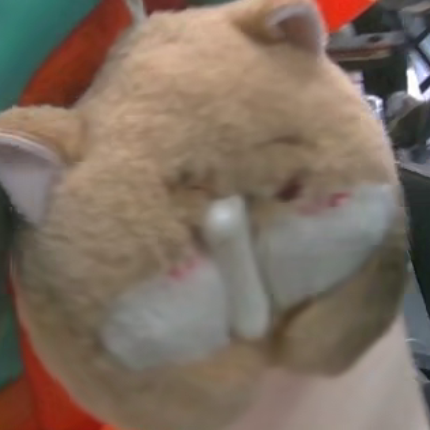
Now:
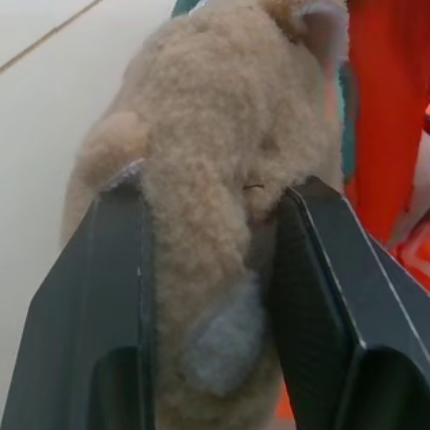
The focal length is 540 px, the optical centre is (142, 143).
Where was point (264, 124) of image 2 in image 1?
moved
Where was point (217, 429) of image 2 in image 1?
on the gripper
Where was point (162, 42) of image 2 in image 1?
moved
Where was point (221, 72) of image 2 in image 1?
moved
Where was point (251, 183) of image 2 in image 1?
moved
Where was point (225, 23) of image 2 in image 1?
moved
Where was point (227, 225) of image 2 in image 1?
moved
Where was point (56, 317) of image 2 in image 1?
on the gripper
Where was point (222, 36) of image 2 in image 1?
moved
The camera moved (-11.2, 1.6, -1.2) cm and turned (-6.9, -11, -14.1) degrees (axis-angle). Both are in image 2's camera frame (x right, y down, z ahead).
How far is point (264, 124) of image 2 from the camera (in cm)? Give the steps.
In image 1: it moved, so can't triangulate
Depth by eye ~ 8.3 cm
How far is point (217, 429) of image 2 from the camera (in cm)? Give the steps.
In image 1: it moves with the camera, so can't triangulate
Depth by eye ~ 7.6 cm
